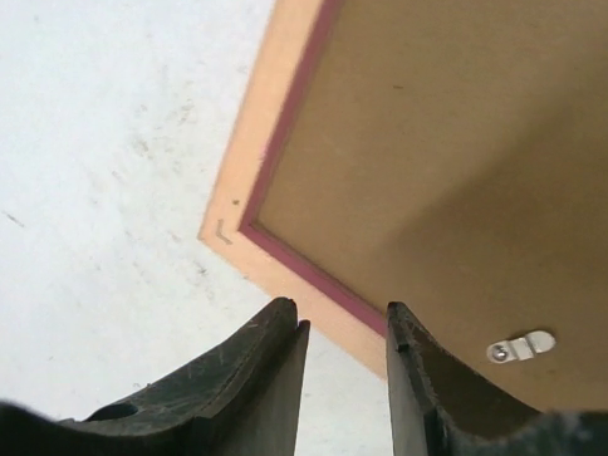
For this photo, is the surface at (309, 93) or the surface at (586, 108) closer to the camera?
=> the surface at (586, 108)
distance from the surface at (586, 108) to the surface at (323, 54)?
=> 8.4 centimeters
At what distance from the camera does the surface at (106, 37) appear?
=> 24.0 centimeters
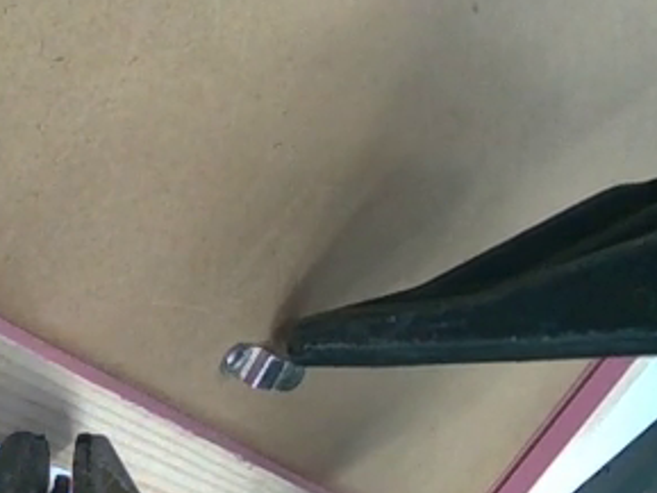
For this photo, is the surface at (287, 89) or the surface at (592, 162) closer to the camera?
=> the surface at (287, 89)
distance from the surface at (314, 251) to the surface at (510, 485)?
=> 18.1 centimeters
At what distance from the camera does the surface at (499, 23) appear?
=> 20.5 centimeters
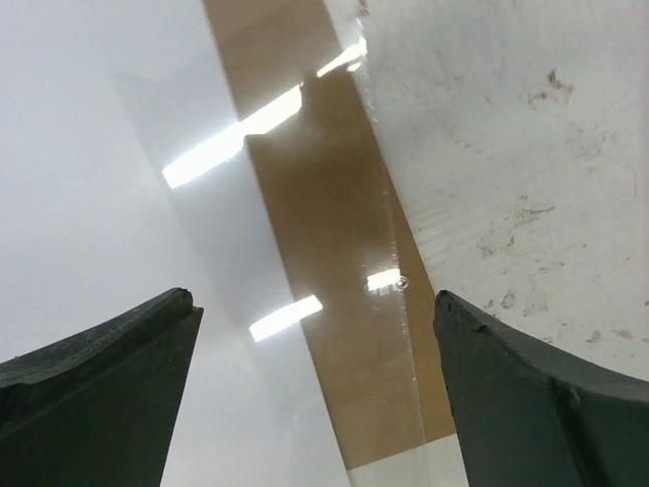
For this photo, is the surface at (543, 368) or the surface at (562, 195) closer to the camera?
=> the surface at (543, 368)
distance from the surface at (562, 195) to the surface at (89, 394)?
=> 21.6 centimeters
At what distance from the camera does the surface at (394, 296) appear?
=> 23.0 centimeters
